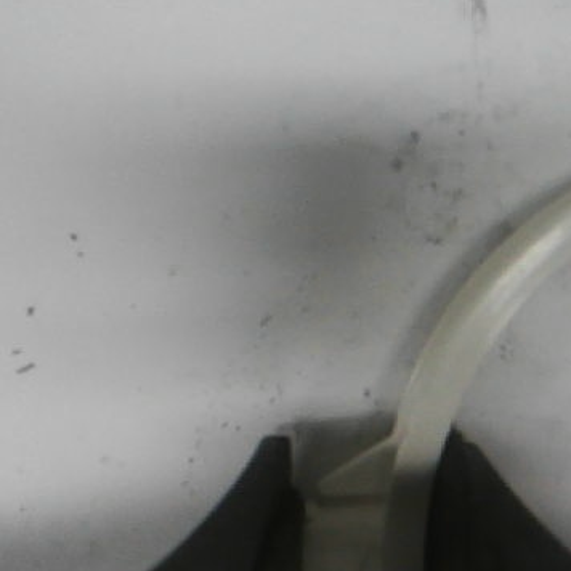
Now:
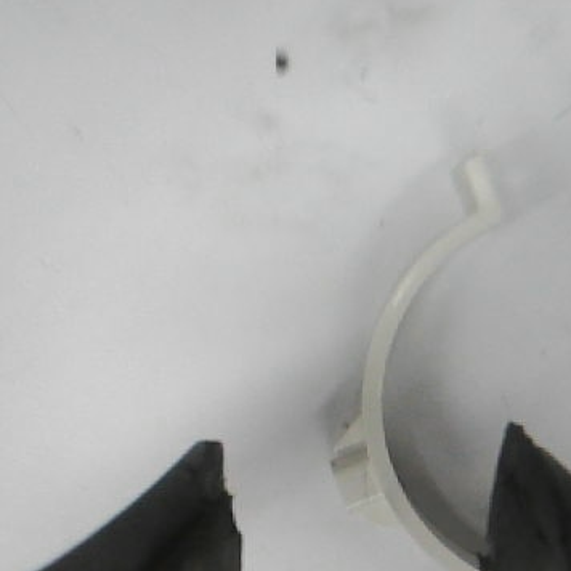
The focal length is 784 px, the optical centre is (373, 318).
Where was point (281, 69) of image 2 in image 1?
out of view
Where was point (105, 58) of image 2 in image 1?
out of view
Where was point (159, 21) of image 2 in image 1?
out of view
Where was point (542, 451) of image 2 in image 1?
on the gripper
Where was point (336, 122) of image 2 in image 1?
out of view
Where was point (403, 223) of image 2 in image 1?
out of view
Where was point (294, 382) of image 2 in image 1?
out of view
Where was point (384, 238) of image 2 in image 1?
out of view
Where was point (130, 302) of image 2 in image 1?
out of view
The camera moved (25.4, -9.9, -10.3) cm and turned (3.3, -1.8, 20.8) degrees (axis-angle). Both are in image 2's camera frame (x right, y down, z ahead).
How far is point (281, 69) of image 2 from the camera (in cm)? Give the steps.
In image 1: out of view, so can't triangulate
Depth by eye ≈ 23.0 cm
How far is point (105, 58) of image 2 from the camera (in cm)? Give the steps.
In image 1: out of view, so can't triangulate
Depth by eye ≈ 23.0 cm
